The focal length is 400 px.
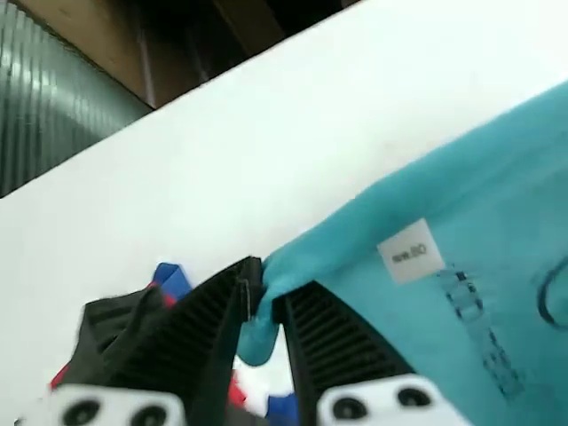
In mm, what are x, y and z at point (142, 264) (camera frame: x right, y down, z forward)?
(-137, 50, 391)

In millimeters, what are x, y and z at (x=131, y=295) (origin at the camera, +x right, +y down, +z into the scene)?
(-115, 63, 306)

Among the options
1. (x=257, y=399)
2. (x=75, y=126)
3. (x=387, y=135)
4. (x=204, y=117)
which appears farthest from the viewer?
(x=75, y=126)

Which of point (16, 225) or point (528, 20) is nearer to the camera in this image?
point (528, 20)

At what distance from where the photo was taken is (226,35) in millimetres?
1505

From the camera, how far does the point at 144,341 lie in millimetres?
90

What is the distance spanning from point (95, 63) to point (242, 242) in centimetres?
83.8

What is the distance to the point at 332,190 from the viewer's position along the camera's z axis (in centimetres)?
34.6

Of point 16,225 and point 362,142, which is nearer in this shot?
point 362,142

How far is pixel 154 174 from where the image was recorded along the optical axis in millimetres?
430

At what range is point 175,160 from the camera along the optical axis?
16.78 inches

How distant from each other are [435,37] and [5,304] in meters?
0.518

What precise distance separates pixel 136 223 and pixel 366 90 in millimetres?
263

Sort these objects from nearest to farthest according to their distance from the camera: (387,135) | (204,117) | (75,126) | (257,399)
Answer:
1. (257,399)
2. (387,135)
3. (204,117)
4. (75,126)

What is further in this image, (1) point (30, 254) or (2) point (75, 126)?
(2) point (75, 126)

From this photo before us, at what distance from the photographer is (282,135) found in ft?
1.269

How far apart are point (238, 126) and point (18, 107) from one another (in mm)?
583

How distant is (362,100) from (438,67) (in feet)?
0.229

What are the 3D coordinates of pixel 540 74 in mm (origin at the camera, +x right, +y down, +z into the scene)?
(203, -110, 316)

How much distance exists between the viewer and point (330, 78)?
0.391 m

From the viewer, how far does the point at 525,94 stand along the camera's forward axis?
0.315 meters

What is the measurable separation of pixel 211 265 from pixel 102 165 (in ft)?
0.673

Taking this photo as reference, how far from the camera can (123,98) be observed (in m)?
1.041
